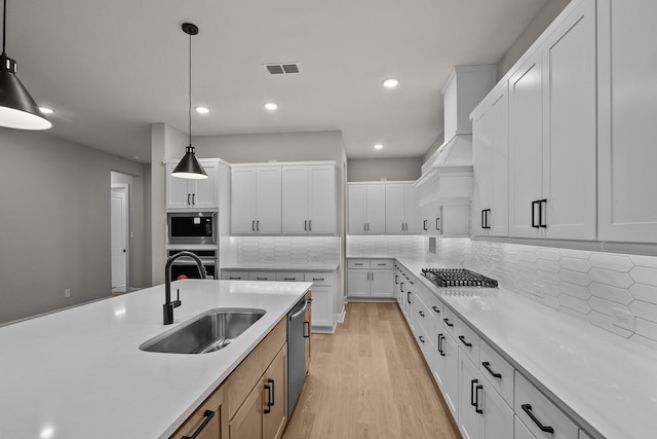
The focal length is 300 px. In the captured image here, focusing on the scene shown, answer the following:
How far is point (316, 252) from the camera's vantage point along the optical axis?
472 centimetres

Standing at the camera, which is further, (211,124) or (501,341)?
(211,124)

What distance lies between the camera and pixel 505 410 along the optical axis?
1354 mm

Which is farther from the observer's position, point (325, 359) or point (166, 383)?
point (325, 359)

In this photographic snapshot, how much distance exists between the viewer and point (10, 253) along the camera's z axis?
433 centimetres

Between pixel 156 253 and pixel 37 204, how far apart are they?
87.8 inches

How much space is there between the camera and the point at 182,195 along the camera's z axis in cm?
421

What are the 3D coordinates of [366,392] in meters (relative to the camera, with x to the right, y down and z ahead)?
(0.34, 1.54, 2.71)

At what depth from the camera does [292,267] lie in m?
4.14

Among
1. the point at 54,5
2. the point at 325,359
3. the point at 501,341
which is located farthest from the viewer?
the point at 325,359

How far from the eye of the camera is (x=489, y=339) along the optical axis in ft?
4.79

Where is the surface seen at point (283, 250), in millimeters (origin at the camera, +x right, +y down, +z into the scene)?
(-702, 484, 4781)

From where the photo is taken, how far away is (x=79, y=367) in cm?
108

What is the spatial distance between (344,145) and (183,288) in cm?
370

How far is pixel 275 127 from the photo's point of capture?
455 centimetres

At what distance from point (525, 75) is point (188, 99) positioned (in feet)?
11.0

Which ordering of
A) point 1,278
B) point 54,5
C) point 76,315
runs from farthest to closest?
point 1,278 > point 54,5 > point 76,315

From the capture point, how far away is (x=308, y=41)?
97.0 inches

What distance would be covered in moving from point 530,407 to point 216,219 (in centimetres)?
386

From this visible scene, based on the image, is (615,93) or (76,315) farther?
(76,315)

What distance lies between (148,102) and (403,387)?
4.18 meters

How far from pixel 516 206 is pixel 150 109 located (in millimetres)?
4165

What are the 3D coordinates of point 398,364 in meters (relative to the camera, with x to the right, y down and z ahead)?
(0.75, 1.55, 3.27)
